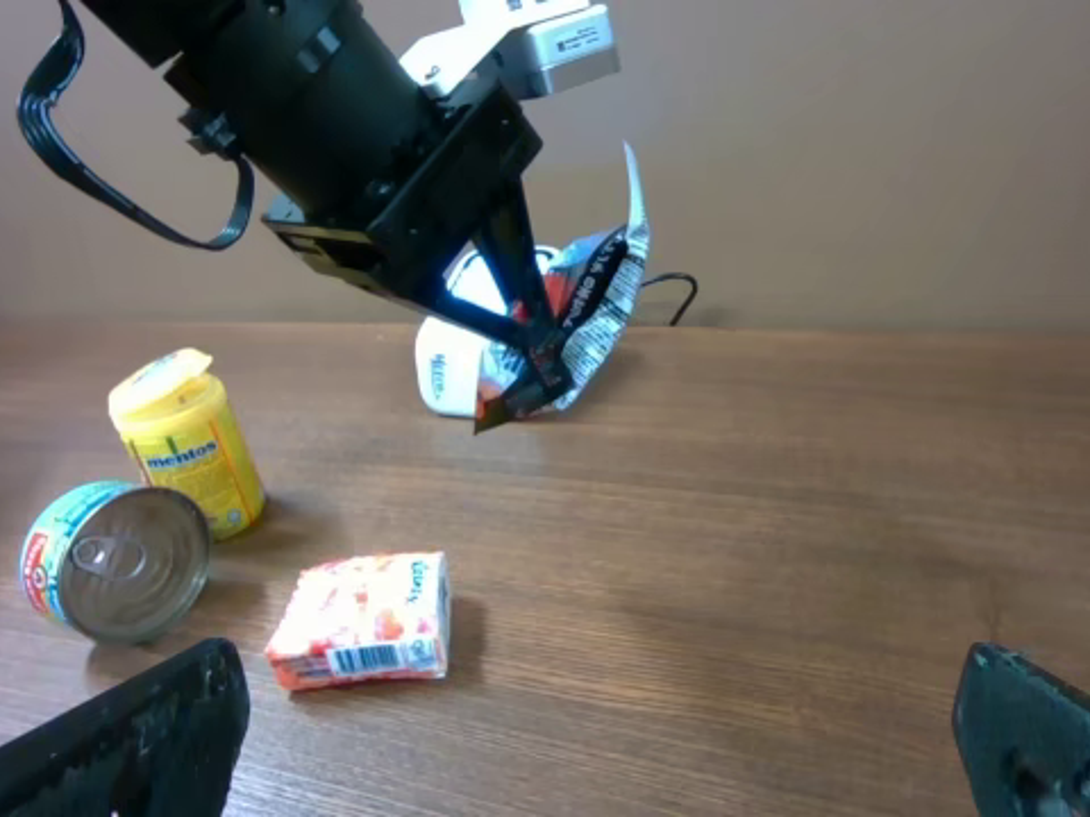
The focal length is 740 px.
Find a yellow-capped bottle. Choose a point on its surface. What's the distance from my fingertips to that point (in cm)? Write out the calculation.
Where the fingertips would meet: pixel (600, 676), depth ≈ 9.5 cm
Yellow-capped bottle: pixel (171, 416), depth ≈ 38.0 cm
Forward = object depth − fingertip depth = 38.0 − 9.5 = 28.5 cm
Right of the fingertips ≈ -22.3 cm
Down from the fingertips ≈ -2.9 cm
Distance = √(forward² + right² + down²) = √(28.5² + (-22.3)² + (-2.9)²) = 36.3 cm
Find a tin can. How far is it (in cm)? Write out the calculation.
Position in the image: (116, 543)
Edge pixels: (102, 641), (125, 482)
Apparent span = √((125 − 102)² + (641 − 482)²) = 161 px
Actual span ≈ 7.4 cm
Depth = focal length × actual span ÷ apparent span = 740 × 7.4 ÷ 161 = 34.0 cm
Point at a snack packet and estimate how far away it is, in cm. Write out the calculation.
Position in the image: (364, 632)
Edge pixels: (277, 628), (447, 612)
Apparent span = √((447 − 277)² + (628 − 612)²) = 171 px
Actual span ≈ 7.3 cm
Depth = focal length × actual span ÷ apparent span = 740 × 7.3 ÷ 171 = 31.6 cm
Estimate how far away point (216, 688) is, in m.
0.09
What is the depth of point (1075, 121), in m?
0.50
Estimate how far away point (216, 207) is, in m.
0.72
